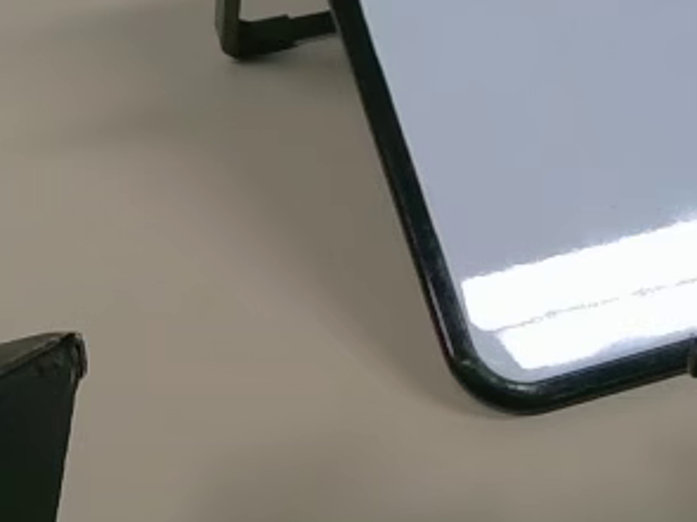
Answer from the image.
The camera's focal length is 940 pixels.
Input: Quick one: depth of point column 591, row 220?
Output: 176 mm
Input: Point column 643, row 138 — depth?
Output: 180 mm
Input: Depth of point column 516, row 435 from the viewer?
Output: 167 mm
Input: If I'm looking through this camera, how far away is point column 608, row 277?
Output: 173 mm
